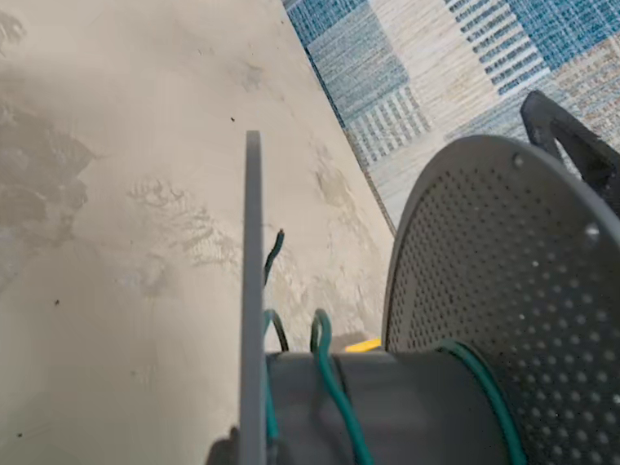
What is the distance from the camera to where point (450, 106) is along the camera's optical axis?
0.725m

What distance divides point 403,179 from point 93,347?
1.824 ft

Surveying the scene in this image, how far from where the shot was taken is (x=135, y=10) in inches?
16.66

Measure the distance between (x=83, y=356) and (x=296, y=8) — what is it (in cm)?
67.4

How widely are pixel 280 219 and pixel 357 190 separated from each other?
20.7cm

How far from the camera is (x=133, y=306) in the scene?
30.2 centimetres

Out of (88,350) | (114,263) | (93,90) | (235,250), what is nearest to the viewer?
(88,350)

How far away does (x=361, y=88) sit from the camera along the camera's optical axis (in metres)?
0.778

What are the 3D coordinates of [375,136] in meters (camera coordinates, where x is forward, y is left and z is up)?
(0.774, -0.087, 0.130)

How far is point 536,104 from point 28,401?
0.852ft

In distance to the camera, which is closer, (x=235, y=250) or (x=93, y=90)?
(x=93, y=90)

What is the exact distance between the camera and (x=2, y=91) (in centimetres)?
28.1

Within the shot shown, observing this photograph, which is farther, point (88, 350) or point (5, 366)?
point (88, 350)

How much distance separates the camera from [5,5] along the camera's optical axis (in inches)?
12.04

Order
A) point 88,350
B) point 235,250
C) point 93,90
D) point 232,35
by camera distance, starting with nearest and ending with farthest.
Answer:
point 88,350, point 93,90, point 235,250, point 232,35

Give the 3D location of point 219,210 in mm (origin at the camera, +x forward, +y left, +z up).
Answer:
(409, 71, 17)

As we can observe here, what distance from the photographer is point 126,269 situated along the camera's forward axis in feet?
1.011

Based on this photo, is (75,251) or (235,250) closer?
(75,251)

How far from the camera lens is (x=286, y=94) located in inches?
24.37

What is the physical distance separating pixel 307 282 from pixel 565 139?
9.92 inches

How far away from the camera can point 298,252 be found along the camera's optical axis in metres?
0.486

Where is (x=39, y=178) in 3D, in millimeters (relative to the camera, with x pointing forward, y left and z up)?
(280, 146, 28)

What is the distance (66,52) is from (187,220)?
13.1 cm
